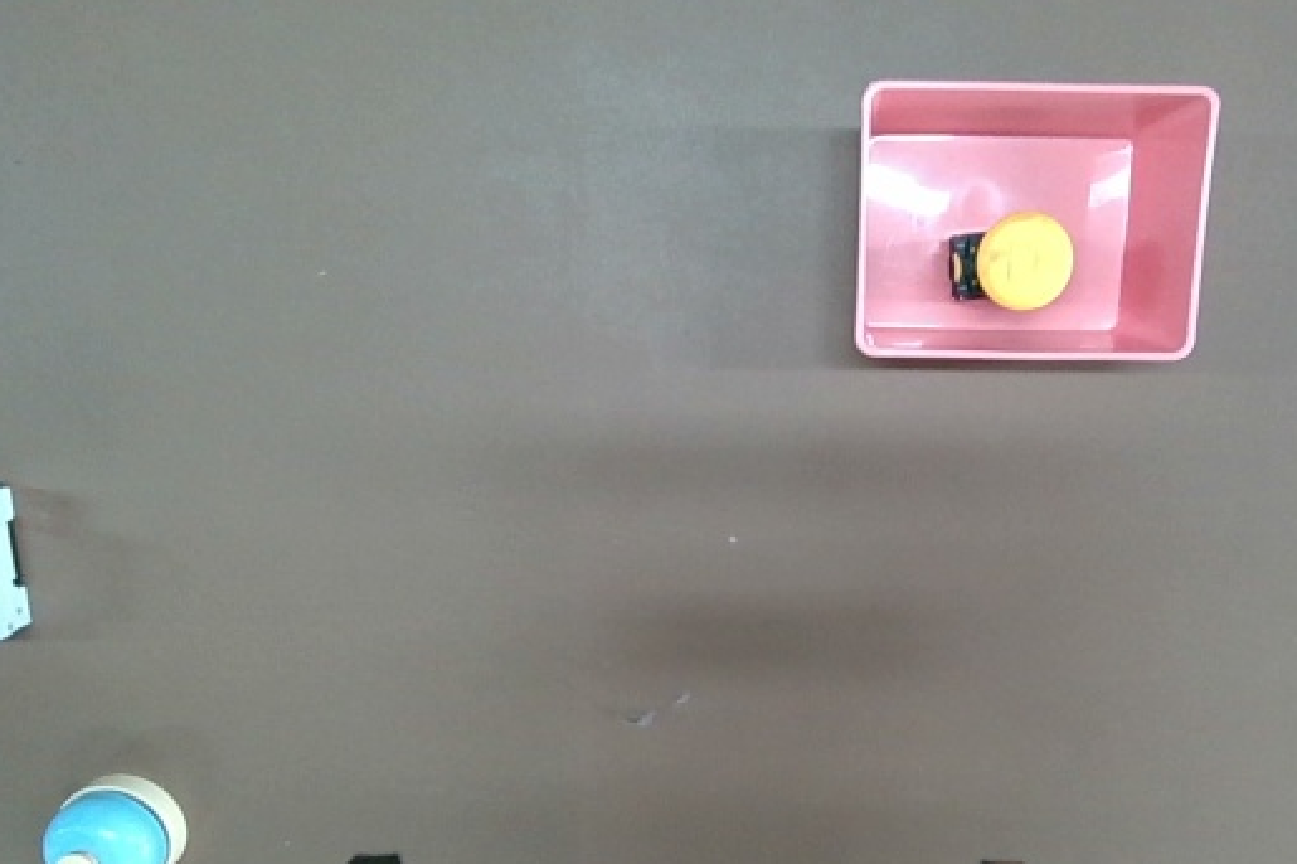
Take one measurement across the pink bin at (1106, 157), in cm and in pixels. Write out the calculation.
Real size ~ 15.2 cm
Opposite edges: (861, 219), (1206, 225)
Size in pixels = sqrt((1206 - 861)**2 + (225 - 219)**2) = 345 px
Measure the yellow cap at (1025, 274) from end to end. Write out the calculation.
Real size ~ 3.8 cm
Opposite edges: (1025, 212), (1025, 308)
Size in pixels = 308 - 212 = 96 px
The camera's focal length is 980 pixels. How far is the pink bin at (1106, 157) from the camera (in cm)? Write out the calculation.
Depth = focal length * real size / size in pixels = 980 * 15.2 / 345 = 43.2 cm
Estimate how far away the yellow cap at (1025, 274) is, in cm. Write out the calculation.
Depth = focal length * real size / size in pixels = 980 * 3.8 / 96 = 38.8 cm
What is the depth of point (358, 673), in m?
0.510
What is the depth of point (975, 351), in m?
0.419
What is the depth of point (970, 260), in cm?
42.9
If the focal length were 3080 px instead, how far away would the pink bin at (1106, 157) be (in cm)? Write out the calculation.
Depth = focal length * real size / size in pixels = 3080 * 15.2 / 345 = 135.7 cm
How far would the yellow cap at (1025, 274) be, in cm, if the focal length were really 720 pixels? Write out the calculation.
Depth = focal length * real size / size in pixels = 720 * 3.8 / 96 = 28.5 cm
